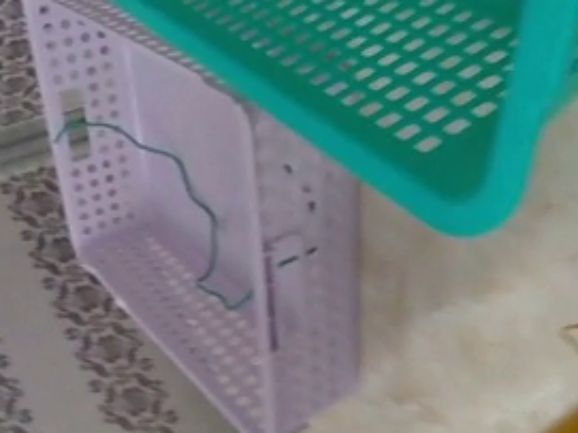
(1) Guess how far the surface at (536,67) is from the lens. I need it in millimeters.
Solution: 232
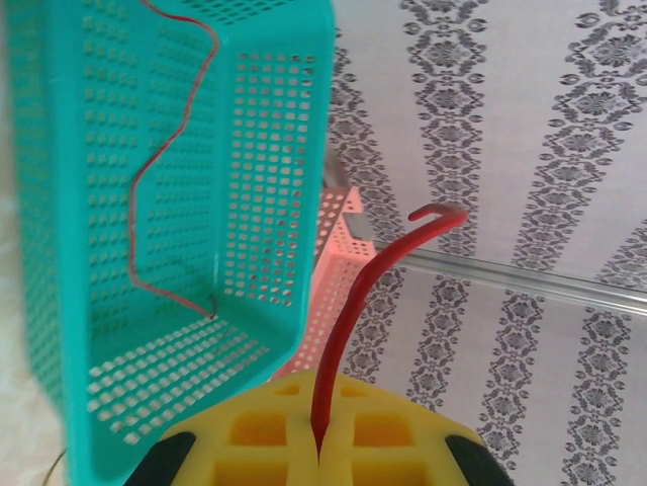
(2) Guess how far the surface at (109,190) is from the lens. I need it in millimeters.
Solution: 305
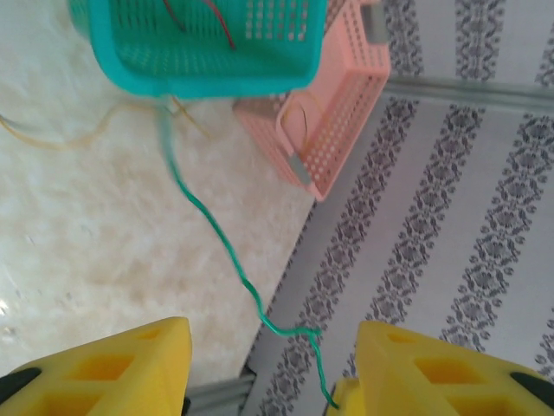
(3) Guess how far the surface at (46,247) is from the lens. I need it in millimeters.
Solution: 314
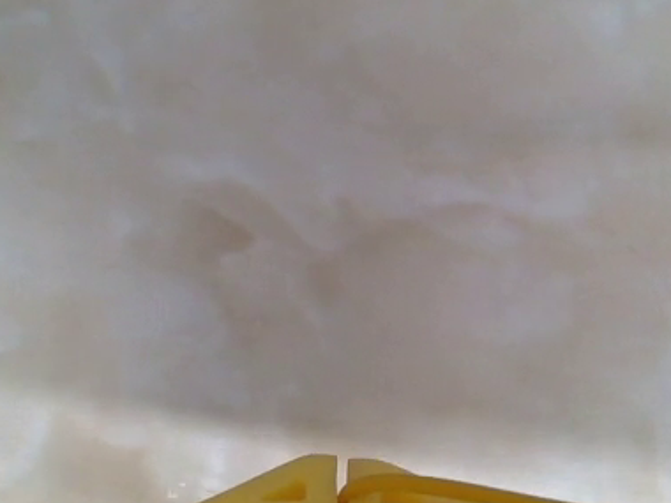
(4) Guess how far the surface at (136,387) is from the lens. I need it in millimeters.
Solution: 130
